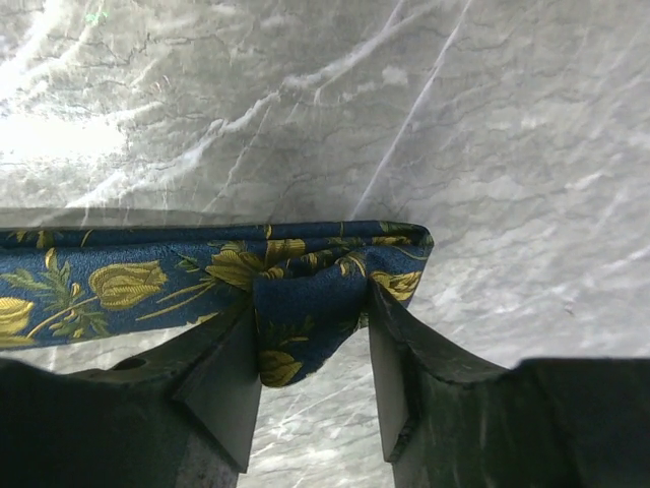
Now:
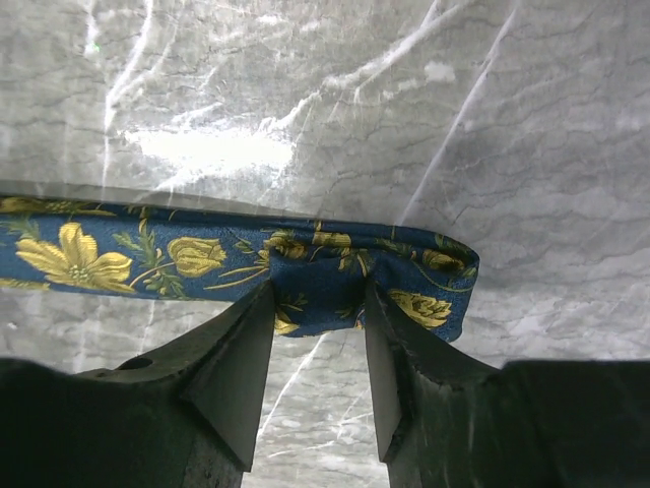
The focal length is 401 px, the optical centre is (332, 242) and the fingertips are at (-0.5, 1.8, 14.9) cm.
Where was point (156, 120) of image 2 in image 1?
[67, 123]
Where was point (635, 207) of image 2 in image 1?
[527, 189]
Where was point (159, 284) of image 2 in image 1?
[74, 326]
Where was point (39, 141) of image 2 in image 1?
out of view
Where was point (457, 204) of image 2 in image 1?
[401, 198]
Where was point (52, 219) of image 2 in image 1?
out of view
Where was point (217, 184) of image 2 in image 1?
[152, 197]
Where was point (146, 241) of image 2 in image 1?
[57, 277]
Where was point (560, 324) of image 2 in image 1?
[471, 290]
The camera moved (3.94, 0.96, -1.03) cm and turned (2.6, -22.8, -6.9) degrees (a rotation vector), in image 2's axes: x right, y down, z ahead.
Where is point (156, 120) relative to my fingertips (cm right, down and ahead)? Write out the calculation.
Match in image 1: (67, 123)
Lens distortion: small
With the camera's turn undone = (67, 123) rotated by (-2.6, 22.8, 6.9) degrees = (270, 141)
Parallax in x = 270 - 156 = 114 px
Pixels from centre = 270 - 332 = -62 px
Depth = (focal length × move right - pixels from centre × move ahead) / parallax = (401 × 3.94 - (-62) × (-1.03)) / 114 = (1579.94 - 63.86) / 114 = 1516.08 / 114 = 13.3 cm
Right of the camera = (x - centre x) × depth / focal length = (156 - 332) × 13.3 / 401 = -5.8 cm
Down from the camera = (y - centre y) × depth / focal length = (120 - 242) × 13.3 / 401 = -4.0 cm
From the fingertips = (right, down, depth) - fingertips = (-5.8, -4.0, 13.3) - (-0.5, 1.8, 14.9) = (-5.3, -5.8, -1.6) cm
Between the fingers? no
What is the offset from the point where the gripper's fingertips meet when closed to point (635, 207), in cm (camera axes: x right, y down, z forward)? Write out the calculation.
Match in image 1: (527, 189)
Lens distortion: small
With the camera's turn undone = (527, 189) rotated by (-2.6, 22.8, 6.9) degrees = (794, 236)
Parallax in x = 794 - 635 = 159 px
Pixels from centre = 794 - 332 = 462 px
Depth = (focal length × move right - pixels from centre × move ahead) / parallax = (401 × 3.94 - 462 × (-1.03)) / 159 = (1579.94 - (-475.86)) / 159 = 2055.8 / 159 = 12.9 cm
Right of the camera ≈ 9.9 cm
Down from the camera ≈ -1.1 cm
From the fingertips = (right, down, depth) - fingertips = (9.9, -1.1, 12.9) - (-0.5, 1.8, 14.9) = (10.4, -2.9, -2.0) cm
Between the fingers? no
